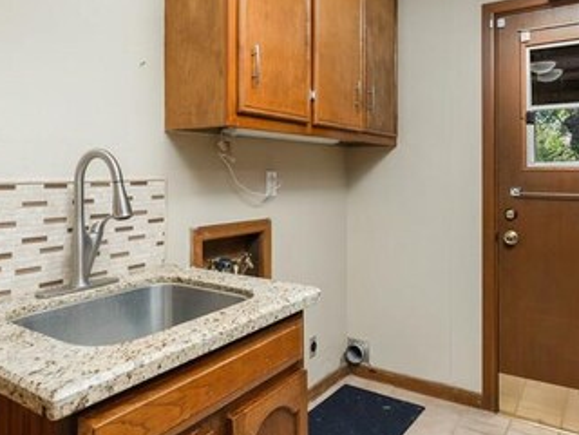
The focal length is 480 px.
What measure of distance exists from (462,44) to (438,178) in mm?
701

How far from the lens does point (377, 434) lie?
2.33 m

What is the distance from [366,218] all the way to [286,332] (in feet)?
5.28

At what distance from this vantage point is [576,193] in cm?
228

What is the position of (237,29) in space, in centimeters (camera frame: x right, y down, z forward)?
(-17, -61, 149)

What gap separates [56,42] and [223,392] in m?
1.03

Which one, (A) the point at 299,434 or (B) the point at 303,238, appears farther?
(B) the point at 303,238

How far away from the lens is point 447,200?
2576mm

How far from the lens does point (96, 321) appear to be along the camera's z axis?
1.35m

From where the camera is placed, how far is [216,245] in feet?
6.61

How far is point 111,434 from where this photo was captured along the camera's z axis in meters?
0.85

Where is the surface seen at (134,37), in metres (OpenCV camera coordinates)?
(-0.51, -0.60, 1.52)

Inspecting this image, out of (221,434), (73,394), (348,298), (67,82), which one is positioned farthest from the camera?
(348,298)

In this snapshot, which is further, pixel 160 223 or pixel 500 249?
pixel 500 249

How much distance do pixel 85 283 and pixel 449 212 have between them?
1872mm

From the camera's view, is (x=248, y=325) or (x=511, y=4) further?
(x=511, y=4)

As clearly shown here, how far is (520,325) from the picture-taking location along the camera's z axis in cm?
247

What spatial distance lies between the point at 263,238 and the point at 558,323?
1443mm

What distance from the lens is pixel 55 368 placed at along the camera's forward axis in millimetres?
820

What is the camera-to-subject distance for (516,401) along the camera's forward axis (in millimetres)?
2546

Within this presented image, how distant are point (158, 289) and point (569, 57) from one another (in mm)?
2099

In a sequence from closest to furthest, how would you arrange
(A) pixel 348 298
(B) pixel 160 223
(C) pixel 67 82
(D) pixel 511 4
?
(C) pixel 67 82
(B) pixel 160 223
(D) pixel 511 4
(A) pixel 348 298

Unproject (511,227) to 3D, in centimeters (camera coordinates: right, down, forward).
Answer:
(108, 3, 244)
